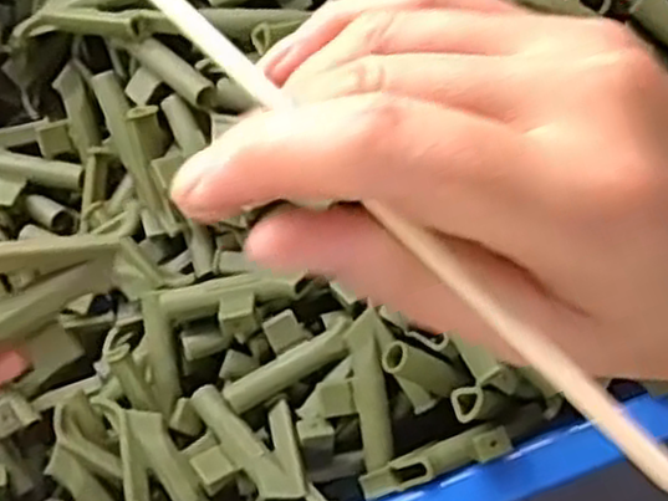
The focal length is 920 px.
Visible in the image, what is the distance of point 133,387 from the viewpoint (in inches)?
13.29

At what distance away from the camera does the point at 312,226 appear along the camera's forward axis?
0.180 m

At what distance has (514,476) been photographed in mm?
311

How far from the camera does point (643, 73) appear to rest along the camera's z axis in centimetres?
17.7

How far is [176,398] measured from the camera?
0.342 meters

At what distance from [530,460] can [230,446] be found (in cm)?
10.2

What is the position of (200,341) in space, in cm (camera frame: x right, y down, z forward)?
(-4.9, 3.3, 34.2)

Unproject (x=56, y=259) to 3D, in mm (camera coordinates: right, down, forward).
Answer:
(-73, 2, 248)

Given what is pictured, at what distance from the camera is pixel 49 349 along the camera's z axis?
25.3 centimetres

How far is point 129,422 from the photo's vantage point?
0.329 meters

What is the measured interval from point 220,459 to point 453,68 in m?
0.183

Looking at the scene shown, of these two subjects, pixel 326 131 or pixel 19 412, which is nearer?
pixel 326 131

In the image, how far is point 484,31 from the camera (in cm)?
19.4

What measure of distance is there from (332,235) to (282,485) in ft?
0.495

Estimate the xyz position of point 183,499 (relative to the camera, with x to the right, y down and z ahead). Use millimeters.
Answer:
(-51, 85, 322)

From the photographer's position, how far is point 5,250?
0.791 ft

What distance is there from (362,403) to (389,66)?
164mm

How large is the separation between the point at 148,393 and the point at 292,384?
0.172ft

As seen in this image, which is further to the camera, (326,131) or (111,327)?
(111,327)

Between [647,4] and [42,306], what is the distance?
209 millimetres
